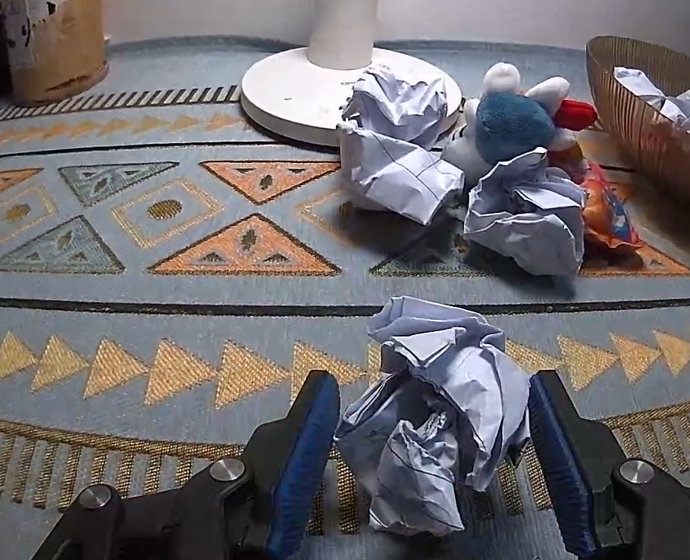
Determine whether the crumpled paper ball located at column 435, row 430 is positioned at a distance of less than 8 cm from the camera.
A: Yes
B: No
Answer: B
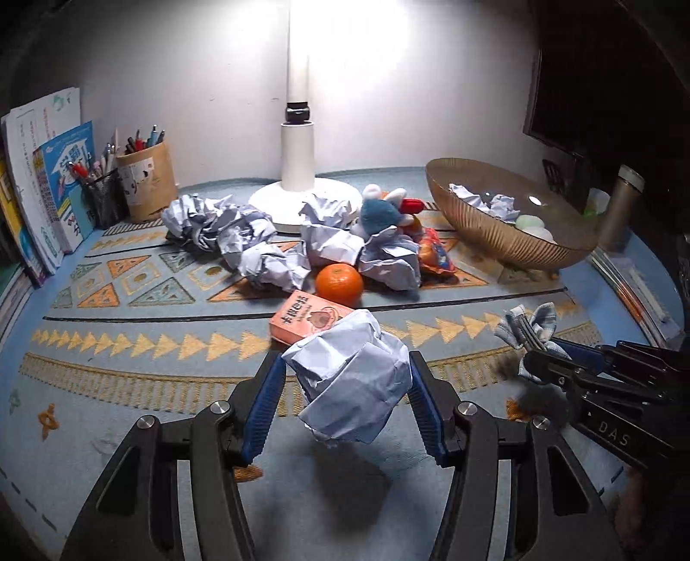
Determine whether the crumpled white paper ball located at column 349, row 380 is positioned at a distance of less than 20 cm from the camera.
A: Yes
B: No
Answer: A
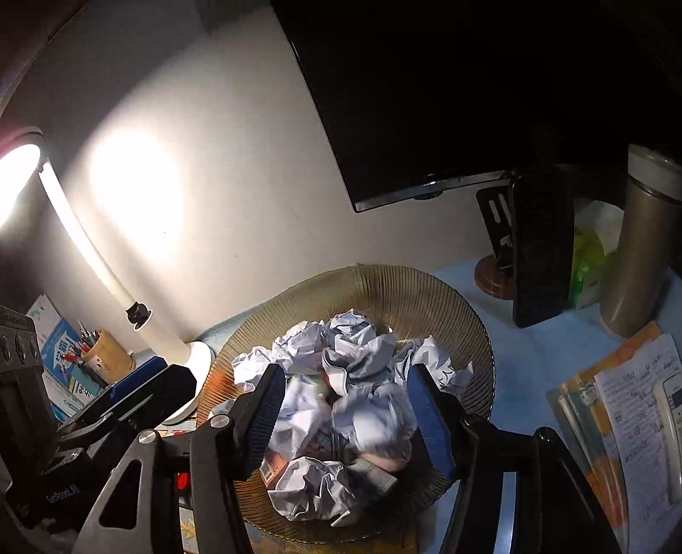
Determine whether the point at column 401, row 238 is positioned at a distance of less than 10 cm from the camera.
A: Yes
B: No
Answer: B
